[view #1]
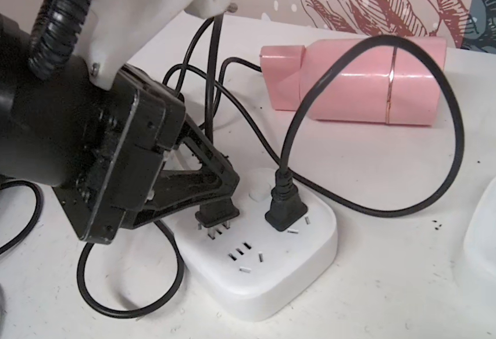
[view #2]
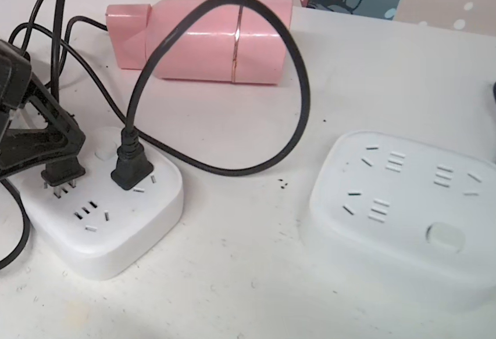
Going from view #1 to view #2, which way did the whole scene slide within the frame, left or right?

left

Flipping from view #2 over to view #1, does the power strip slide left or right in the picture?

right

